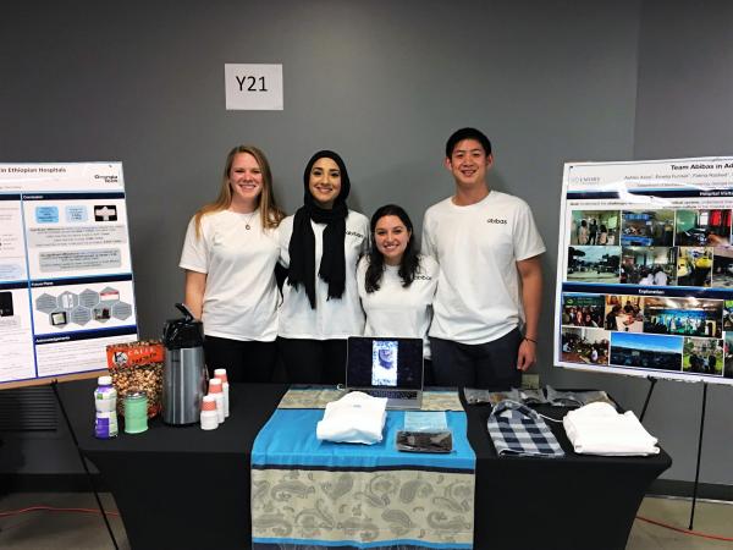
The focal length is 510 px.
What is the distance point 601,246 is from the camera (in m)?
2.06

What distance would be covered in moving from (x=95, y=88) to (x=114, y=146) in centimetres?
29

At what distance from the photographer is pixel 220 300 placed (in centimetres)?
224

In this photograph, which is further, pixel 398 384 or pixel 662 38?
pixel 662 38

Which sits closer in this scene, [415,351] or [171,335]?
[171,335]

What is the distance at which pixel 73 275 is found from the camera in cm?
207

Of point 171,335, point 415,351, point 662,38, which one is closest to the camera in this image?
point 171,335

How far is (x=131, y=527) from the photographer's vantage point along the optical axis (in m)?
1.56

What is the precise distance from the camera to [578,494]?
1.46 m

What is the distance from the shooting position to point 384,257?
7.30ft

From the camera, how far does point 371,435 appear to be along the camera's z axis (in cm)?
150

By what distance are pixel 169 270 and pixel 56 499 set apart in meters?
1.28

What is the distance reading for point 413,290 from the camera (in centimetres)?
216

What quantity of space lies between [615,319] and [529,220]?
1.72 feet

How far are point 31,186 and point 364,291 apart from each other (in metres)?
1.39

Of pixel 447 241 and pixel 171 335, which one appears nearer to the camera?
pixel 171 335

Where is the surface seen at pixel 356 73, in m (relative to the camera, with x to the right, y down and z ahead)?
(-0.05, -1.01, 2.58)

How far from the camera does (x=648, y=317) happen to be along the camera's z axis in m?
2.00

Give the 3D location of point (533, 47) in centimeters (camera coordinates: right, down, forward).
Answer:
(82, -112, 253)

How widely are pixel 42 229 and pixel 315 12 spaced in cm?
160

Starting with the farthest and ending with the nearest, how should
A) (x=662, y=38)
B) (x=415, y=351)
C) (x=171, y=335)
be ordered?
(x=662, y=38) → (x=415, y=351) → (x=171, y=335)

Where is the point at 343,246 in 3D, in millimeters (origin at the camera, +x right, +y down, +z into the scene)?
(-98, -125, 2234)

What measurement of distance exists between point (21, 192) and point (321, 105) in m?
1.37
